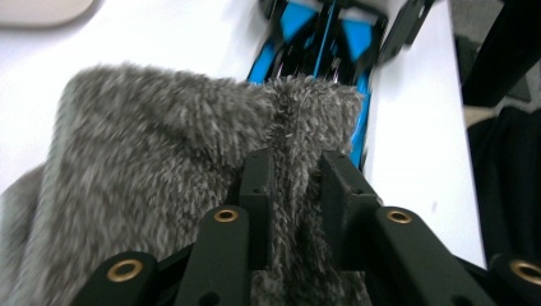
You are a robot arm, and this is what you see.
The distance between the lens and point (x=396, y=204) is 5.5 inches.
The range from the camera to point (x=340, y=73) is 5.8 inches.
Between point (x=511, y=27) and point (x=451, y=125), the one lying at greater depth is point (x=511, y=27).
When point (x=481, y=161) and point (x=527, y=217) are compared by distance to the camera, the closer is point (x=527, y=217).
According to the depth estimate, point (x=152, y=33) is 7.1 inches from the camera.
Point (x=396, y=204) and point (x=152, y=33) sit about 7.1 inches from each other.
